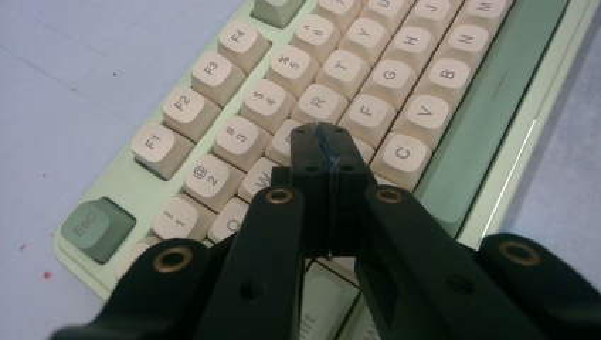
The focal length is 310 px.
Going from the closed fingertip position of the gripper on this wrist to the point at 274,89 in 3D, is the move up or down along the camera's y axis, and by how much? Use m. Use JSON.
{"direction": "up", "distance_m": 0.027}

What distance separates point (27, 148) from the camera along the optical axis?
181 mm

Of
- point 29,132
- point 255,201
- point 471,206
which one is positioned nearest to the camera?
point 255,201

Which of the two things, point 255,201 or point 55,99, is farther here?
point 55,99

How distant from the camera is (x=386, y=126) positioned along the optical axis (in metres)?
0.12

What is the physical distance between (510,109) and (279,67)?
8.9 cm

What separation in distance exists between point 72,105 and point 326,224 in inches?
7.41

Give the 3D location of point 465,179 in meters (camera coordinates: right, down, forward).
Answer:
(0.056, 0.003, 0.103)

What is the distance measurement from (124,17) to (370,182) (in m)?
0.22

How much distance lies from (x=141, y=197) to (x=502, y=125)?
0.450ft

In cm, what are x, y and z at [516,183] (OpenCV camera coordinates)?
(7.6, 0.5, 10.8)

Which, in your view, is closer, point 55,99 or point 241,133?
point 241,133

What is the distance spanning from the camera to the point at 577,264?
112 millimetres

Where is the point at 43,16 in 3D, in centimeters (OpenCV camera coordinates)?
(-19.2, -11.5, 22.8)

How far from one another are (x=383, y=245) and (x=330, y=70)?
0.08 metres

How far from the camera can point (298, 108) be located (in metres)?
0.12

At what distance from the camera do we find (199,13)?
0.20 meters

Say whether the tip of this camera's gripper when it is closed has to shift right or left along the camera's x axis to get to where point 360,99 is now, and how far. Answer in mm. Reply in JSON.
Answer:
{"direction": "right", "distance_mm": 18}

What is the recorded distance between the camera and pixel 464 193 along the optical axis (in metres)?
0.10

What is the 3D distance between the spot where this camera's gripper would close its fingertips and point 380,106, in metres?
0.03

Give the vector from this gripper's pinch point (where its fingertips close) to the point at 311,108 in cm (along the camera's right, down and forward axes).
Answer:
(-0.1, -1.9, 1.2)

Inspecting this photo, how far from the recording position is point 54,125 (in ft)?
0.60

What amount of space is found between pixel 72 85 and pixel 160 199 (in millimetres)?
134

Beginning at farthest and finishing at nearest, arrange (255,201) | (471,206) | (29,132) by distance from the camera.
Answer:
1. (29,132)
2. (471,206)
3. (255,201)

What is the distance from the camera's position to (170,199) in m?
0.11

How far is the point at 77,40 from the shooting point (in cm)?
21.1

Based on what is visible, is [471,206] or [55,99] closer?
[471,206]
